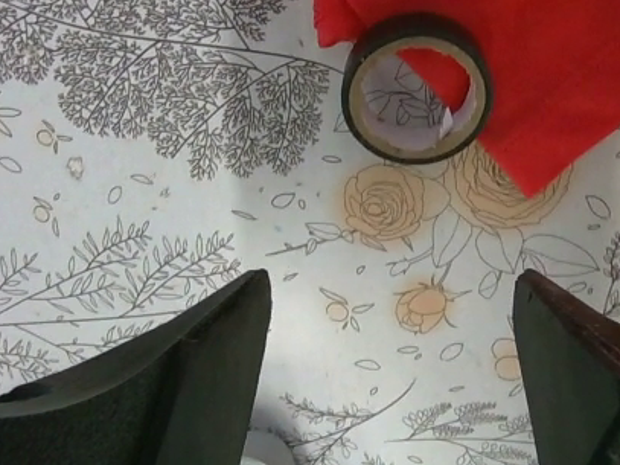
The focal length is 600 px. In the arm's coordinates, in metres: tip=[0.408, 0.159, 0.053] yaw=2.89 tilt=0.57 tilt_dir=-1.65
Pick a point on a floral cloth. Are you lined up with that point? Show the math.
Floral cloth: at (124, 133)
Where the gripper would land: (408, 218)
Offset right in the picture ≈ -0.095 m
Offset up in the picture ≈ 0.027 m
Picture right, in the arm's axes = (cos(yaw), sin(yaw)) = (cos(2.89), sin(2.89)) = (-0.969, 0.249)
Picture up, in the arm's axes = (-sin(yaw), cos(yaw)) = (-0.249, -0.969)
Move = offset right × picture right + offset up × picture up = -0.095 × (-0.969, 0.249) + 0.027 × (-0.249, -0.969) = (0.085, -0.050) m
Goal = tip + move = (0.408, 0.159) + (0.085, -0.050) = (0.493, 0.109) m
Distance to move = √(0.085² + (-0.050)²) = 0.099 m
Lined up (within 0.02 m)? 0.099 ≥ 0.02, so no
